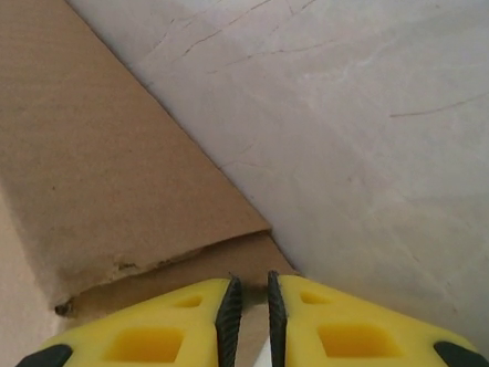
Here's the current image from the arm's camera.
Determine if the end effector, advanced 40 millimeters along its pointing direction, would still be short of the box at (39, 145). no
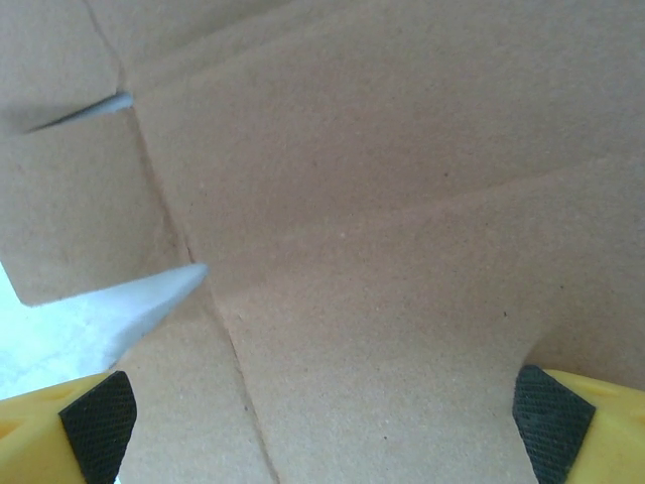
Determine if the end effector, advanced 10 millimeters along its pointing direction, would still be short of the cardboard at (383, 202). yes
